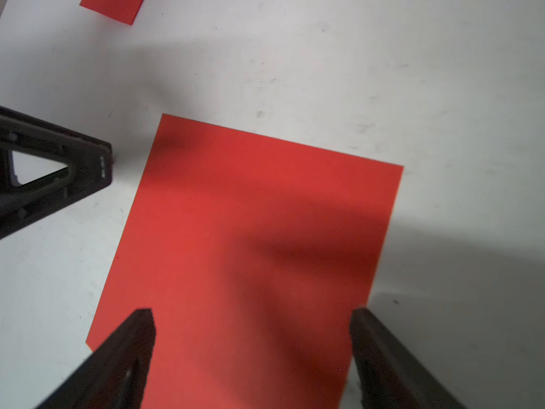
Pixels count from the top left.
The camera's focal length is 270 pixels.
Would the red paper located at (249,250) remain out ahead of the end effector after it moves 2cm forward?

yes

